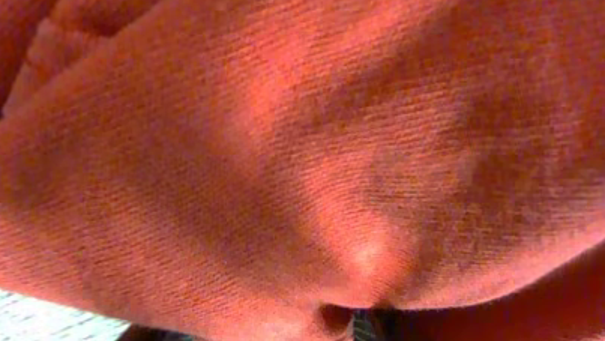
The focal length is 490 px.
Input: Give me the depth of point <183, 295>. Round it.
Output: Approx. 8 centimetres.
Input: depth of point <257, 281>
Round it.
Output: Approx. 8 centimetres.
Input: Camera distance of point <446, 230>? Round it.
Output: Approx. 8 centimetres.
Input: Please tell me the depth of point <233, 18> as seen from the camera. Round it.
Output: Approx. 7 centimetres.
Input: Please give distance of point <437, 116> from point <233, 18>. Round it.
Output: Approx. 3 centimetres.
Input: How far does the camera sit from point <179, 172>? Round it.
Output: Approx. 7 centimetres.
